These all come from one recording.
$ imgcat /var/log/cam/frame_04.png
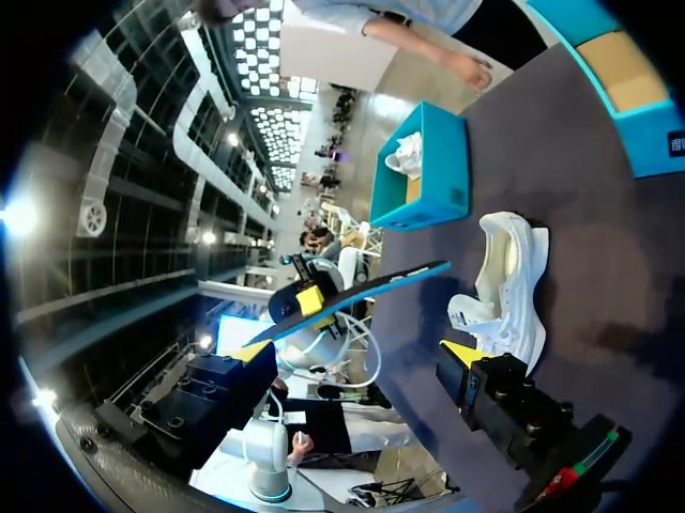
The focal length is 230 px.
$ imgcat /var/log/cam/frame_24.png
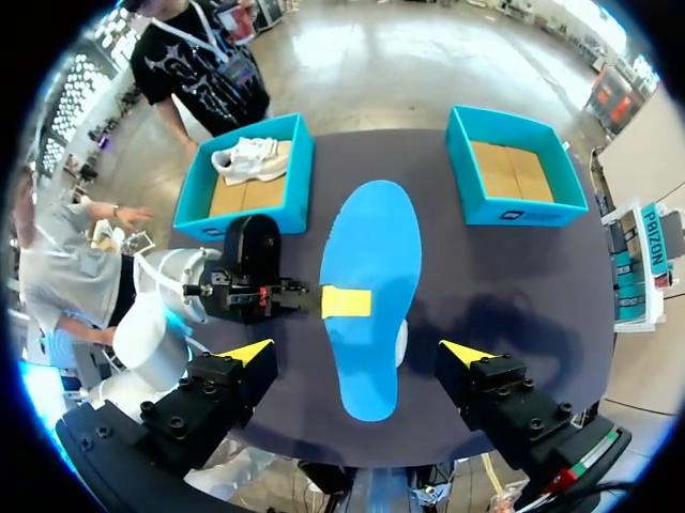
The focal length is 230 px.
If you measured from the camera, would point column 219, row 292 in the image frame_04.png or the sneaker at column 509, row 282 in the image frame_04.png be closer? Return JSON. {"result": "sneaker at column 509, row 282 in the image frame_04.png"}
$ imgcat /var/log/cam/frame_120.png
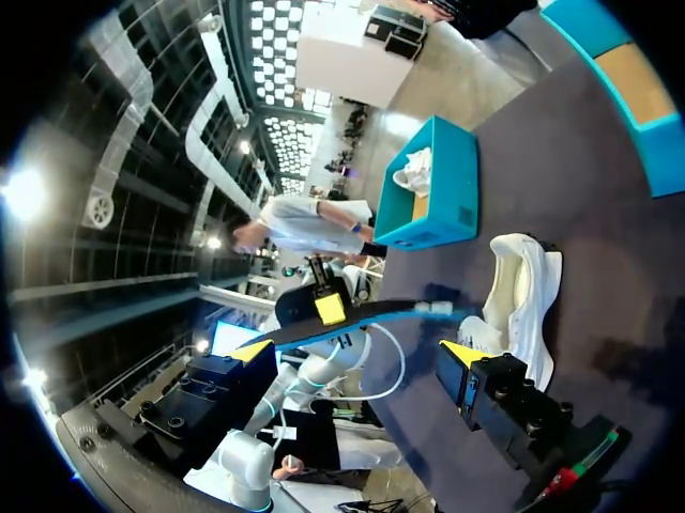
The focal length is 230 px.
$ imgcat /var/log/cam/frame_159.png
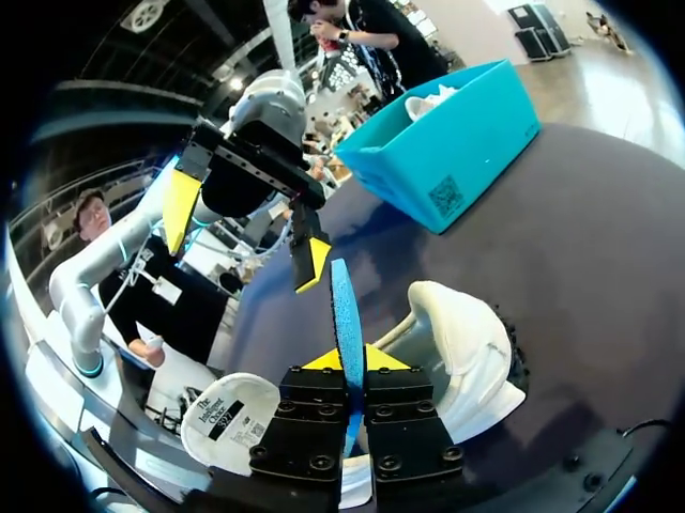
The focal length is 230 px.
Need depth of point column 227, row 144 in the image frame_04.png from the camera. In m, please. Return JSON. {"result_m": 5.57}
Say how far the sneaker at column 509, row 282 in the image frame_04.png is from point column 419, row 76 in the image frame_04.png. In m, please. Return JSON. {"result_m": 3.66}
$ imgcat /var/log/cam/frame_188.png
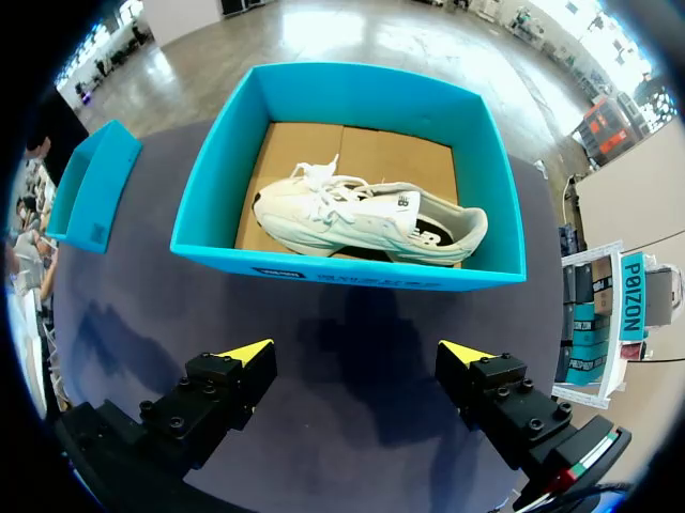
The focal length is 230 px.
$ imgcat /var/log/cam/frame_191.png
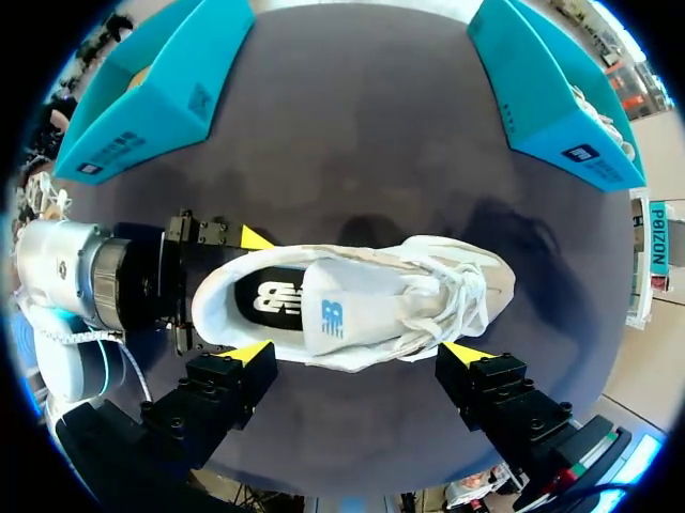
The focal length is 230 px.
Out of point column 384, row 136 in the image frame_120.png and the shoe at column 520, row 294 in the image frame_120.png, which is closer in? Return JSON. {"result": "shoe at column 520, row 294 in the image frame_120.png"}
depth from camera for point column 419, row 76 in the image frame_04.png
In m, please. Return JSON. {"result_m": 2.44}
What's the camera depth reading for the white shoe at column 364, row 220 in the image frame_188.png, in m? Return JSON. {"result_m": 0.22}
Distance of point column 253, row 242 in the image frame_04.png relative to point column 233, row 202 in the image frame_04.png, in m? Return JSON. {"result_m": 1.57}
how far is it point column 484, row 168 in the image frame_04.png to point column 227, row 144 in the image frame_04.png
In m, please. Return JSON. {"result_m": 7.66}
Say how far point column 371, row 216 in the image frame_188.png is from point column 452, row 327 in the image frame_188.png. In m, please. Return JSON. {"result_m": 0.22}
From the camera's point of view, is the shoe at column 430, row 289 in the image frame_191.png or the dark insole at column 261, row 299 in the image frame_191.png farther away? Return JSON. {"result": "dark insole"}
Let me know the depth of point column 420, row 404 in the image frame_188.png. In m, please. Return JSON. {"result_m": 0.29}
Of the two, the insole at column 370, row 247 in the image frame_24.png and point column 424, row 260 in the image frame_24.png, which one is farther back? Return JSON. {"result": "point column 424, row 260 in the image frame_24.png"}
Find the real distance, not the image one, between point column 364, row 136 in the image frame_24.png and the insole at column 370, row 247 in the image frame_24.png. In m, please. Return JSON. {"result_m": 0.56}
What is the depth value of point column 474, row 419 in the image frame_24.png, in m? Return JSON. {"result_m": 0.07}
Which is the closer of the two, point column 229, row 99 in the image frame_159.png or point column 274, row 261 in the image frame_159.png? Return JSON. {"result": "point column 274, row 261 in the image frame_159.png"}
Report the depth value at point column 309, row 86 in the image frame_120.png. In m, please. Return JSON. {"result_m": 4.66}
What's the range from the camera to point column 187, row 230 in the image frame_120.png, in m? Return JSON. {"result_m": 4.87}
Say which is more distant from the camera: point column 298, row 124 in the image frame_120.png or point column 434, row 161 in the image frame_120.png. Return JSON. {"result": "point column 298, row 124 in the image frame_120.png"}
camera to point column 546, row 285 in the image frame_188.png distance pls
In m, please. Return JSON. {"result_m": 0.35}
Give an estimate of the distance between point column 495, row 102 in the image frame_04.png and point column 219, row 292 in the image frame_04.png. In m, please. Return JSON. {"result_m": 7.21}
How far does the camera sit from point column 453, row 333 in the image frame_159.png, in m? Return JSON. {"result_m": 0.09}
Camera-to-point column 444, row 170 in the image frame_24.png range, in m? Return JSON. {"result_m": 0.56}
